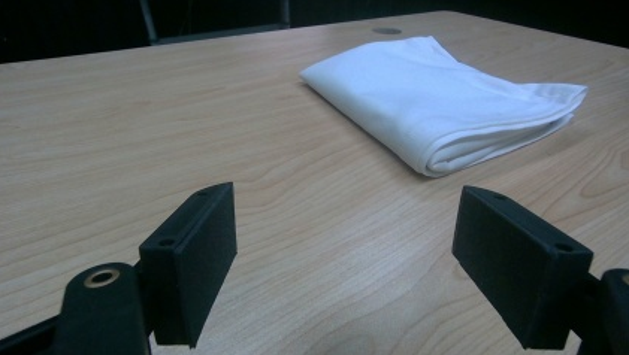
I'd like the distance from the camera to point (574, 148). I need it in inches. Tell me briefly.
Roughly 9.7 inches from the viewpoint.

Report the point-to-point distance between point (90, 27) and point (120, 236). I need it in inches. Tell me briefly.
Roughly 67.1 inches.

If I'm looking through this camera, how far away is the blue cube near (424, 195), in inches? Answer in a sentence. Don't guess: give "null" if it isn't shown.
null

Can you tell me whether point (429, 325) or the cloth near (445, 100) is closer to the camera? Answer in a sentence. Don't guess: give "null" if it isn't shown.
That's point (429, 325).

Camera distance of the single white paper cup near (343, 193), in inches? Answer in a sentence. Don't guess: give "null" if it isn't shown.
null

